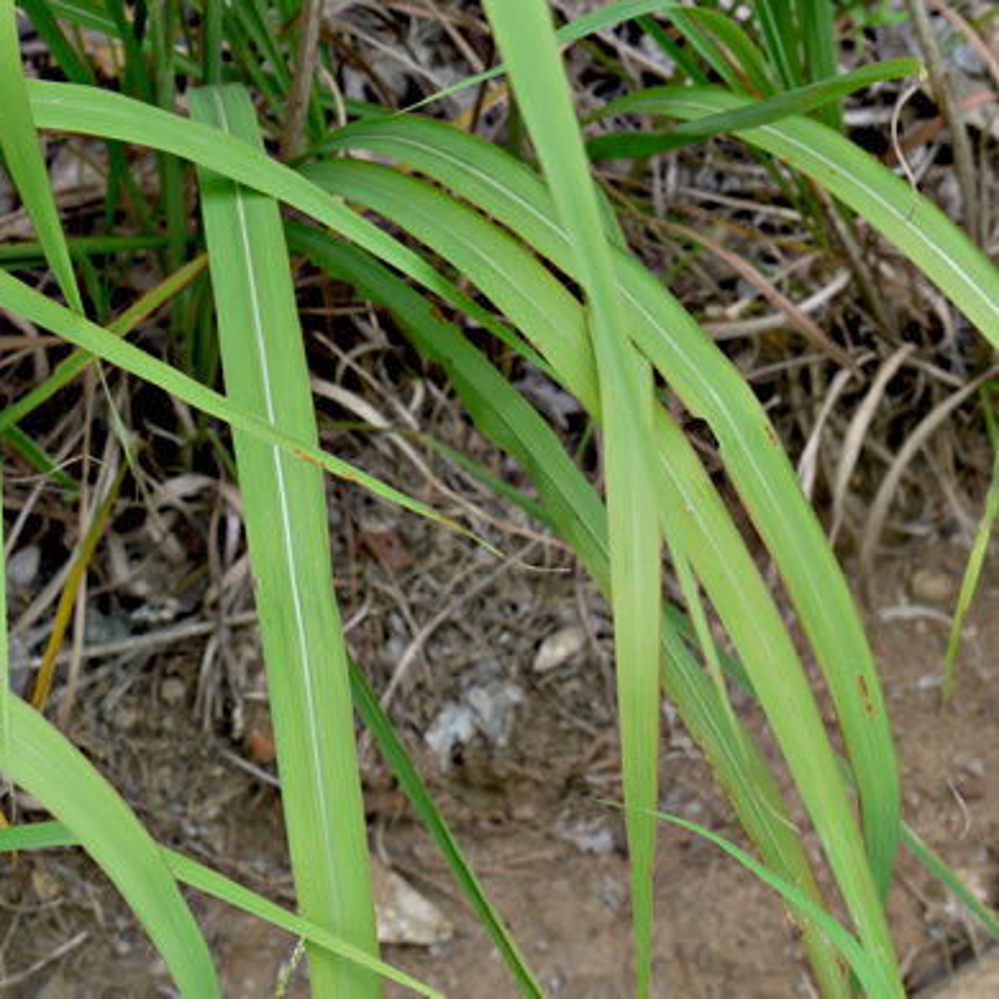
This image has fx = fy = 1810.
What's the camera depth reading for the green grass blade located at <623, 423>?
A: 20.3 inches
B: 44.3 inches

A

